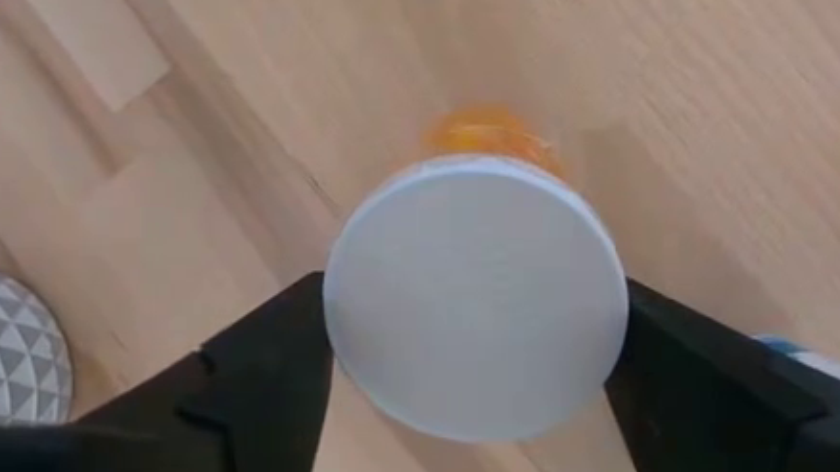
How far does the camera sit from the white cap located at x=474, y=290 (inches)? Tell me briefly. Measured from the camera, the white cap located at x=474, y=290 is 3.5 in away.
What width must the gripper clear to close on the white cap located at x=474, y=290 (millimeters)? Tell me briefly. Edge to edge, the white cap located at x=474, y=290 spans 43 mm.
